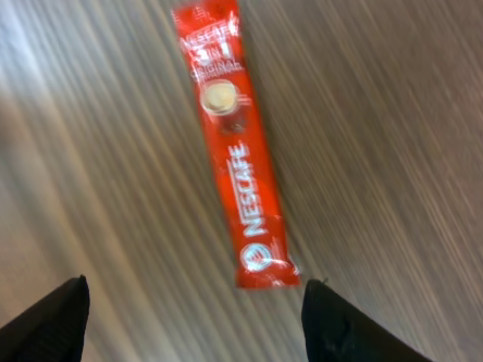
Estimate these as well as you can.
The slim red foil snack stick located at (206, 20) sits 14.4 cm from the gripper's fingertips.
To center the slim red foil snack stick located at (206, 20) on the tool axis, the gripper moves 0.5 cm right and 6.4 cm up.
